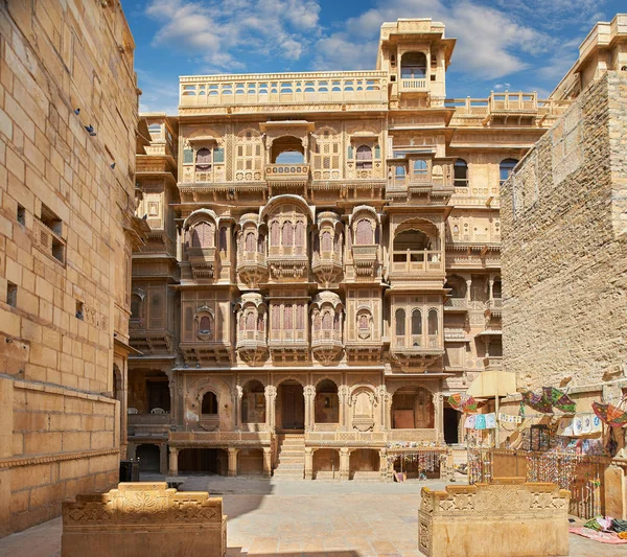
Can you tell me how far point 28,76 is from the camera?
485 inches

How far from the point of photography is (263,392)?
3581 centimetres

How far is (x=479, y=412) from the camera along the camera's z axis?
1131 inches

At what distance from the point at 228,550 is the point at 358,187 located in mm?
25233

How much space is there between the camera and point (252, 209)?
113ft

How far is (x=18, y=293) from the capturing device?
11766 millimetres

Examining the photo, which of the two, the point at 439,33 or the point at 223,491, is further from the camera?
the point at 439,33

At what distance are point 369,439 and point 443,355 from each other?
5993 millimetres

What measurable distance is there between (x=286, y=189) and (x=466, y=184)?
9.79 m

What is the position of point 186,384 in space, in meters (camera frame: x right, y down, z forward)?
(-6.07, 5.04, 33.66)

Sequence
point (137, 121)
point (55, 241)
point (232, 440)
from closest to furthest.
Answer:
point (55, 241)
point (137, 121)
point (232, 440)

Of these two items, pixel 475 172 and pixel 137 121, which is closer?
pixel 137 121

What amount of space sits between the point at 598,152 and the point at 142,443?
23.8 m

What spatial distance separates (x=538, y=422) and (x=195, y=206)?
2044 centimetres

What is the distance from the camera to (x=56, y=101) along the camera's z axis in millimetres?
13805

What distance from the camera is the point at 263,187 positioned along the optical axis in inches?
1344

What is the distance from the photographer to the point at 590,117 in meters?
17.8

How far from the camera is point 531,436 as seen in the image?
63.6 ft

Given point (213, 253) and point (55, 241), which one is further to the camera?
point (213, 253)

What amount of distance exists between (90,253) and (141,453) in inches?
809

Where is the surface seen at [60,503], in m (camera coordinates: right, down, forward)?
(-4.69, 4.16, 13.05)

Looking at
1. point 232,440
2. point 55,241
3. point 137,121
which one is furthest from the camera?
point 232,440

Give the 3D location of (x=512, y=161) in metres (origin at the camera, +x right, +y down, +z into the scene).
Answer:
(10.47, -6.16, 37.06)
